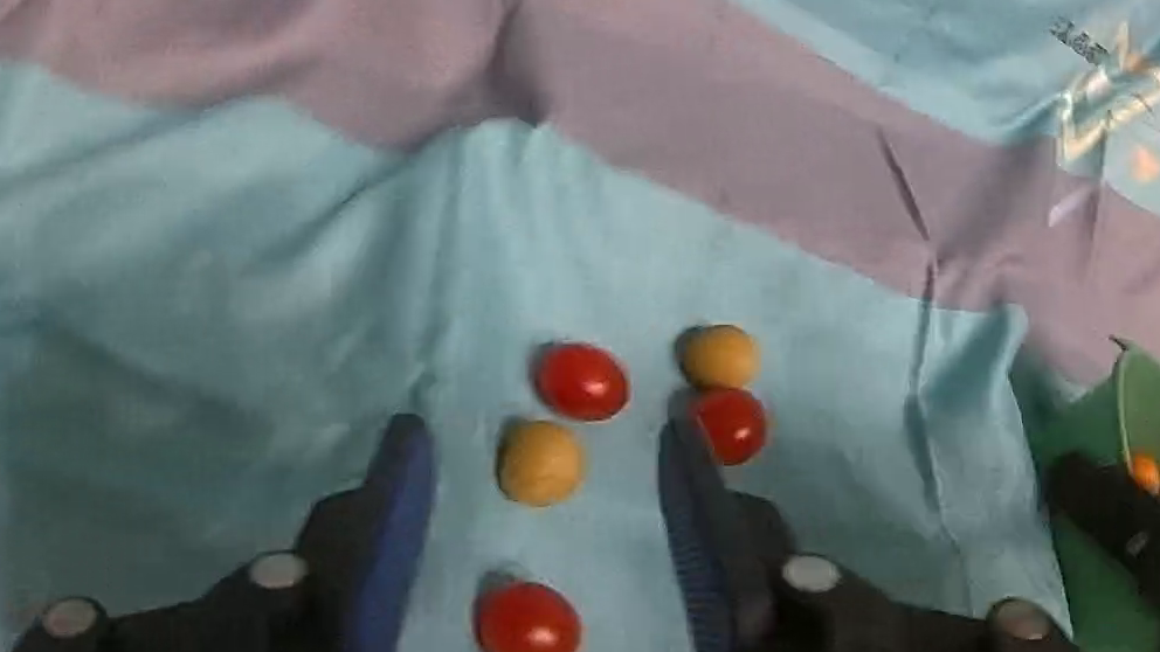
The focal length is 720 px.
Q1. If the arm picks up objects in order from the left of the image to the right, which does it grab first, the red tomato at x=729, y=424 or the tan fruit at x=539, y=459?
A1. the tan fruit

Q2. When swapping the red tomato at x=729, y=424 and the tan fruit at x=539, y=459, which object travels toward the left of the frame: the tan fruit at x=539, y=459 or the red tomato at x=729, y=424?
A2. the red tomato

